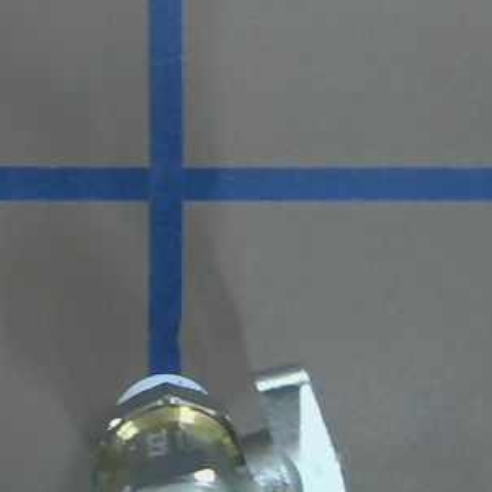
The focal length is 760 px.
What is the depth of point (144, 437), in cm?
18.9
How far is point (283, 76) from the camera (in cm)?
22.6
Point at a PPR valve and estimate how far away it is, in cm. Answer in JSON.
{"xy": [177, 465], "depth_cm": 16.8}
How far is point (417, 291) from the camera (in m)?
0.228
